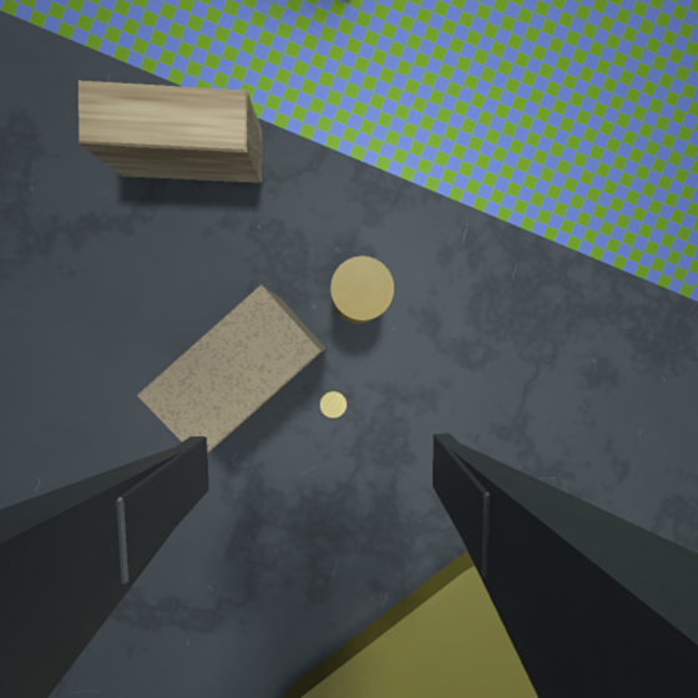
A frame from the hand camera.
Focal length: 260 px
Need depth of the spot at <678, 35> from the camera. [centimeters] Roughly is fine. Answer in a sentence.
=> The spot at <678, 35> lies at roughly 103cm from the camera.
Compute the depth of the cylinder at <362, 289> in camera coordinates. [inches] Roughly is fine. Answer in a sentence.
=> The cylinder at <362, 289> sits 6in from the camera.
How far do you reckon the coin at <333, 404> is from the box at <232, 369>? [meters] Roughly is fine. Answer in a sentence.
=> The estimated distance from the box at <232, 369> to the coin at <333, 404> is 0.08m.
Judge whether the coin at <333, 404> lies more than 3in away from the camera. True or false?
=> True
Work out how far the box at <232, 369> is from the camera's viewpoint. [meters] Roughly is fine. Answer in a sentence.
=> The estimated depth of the box at <232, 369> from the camera is 0.14m.
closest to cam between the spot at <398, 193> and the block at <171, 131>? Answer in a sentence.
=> Between the block at <171, 131> and the spot at <398, 193>, the nearer to the camera turns out to be the block at <171, 131>.
